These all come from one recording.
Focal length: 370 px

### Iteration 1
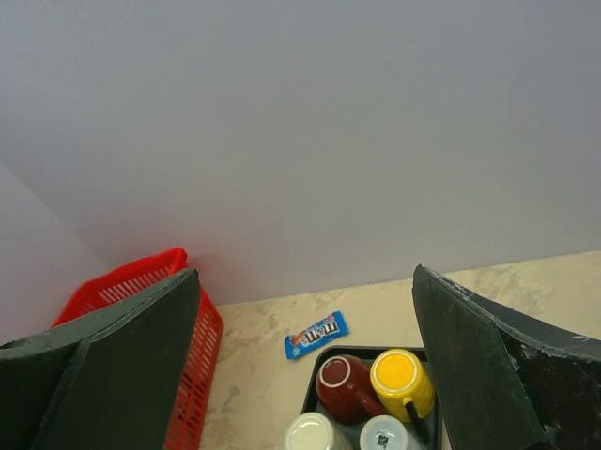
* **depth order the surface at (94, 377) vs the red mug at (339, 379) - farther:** the red mug at (339, 379)

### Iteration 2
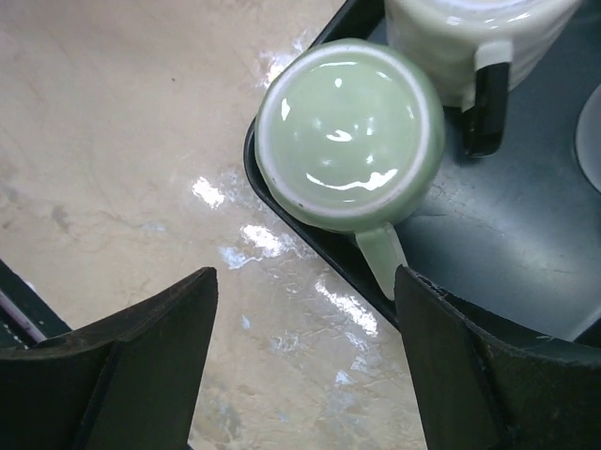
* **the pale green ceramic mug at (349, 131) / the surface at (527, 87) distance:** 5.2 inches
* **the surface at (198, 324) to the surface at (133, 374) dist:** 1.7 inches
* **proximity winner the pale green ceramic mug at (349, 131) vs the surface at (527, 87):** the pale green ceramic mug at (349, 131)
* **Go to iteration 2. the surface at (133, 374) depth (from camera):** 3.1 inches
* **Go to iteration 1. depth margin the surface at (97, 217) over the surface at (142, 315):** 30.6 inches

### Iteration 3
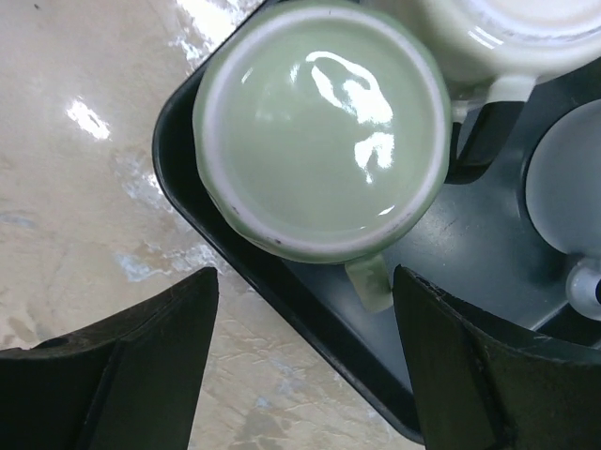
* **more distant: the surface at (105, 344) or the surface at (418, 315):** the surface at (418, 315)
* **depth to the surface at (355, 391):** 8.8 inches
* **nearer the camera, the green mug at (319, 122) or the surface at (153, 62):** the green mug at (319, 122)

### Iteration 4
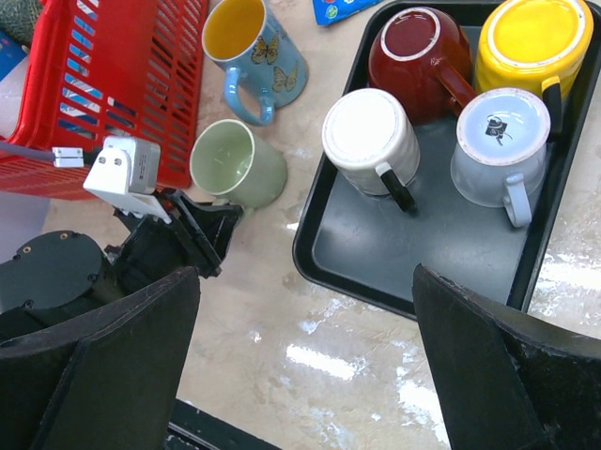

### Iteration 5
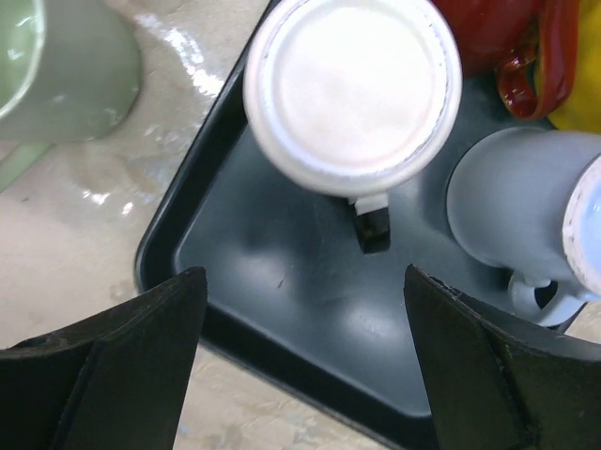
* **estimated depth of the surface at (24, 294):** 9.6 inches
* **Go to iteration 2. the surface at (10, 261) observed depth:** 12.6 inches

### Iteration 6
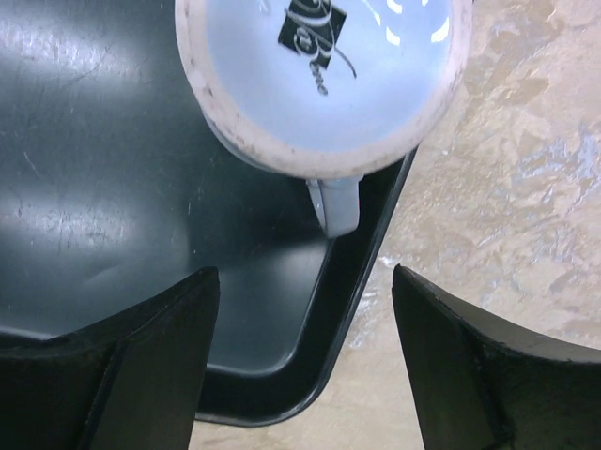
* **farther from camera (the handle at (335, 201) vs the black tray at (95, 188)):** the black tray
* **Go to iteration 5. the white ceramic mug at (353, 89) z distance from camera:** 5.4 inches
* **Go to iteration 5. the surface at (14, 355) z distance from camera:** 2.4 inches
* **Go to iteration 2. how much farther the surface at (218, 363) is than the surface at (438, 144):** 4.8 inches
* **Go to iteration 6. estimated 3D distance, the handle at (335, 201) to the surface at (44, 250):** 5.7 inches
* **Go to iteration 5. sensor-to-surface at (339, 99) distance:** 5.4 inches
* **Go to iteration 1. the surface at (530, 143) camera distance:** 22.5 inches
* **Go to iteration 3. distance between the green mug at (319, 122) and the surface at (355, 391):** 6.9 inches
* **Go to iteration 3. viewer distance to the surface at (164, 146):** 6.8 inches
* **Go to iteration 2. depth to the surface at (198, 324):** 4.9 inches
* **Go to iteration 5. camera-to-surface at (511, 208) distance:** 6.6 inches
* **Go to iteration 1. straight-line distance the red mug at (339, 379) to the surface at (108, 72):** 25.8 inches
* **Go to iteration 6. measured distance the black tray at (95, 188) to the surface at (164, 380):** 4.5 inches
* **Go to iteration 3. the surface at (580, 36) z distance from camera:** 4.2 inches
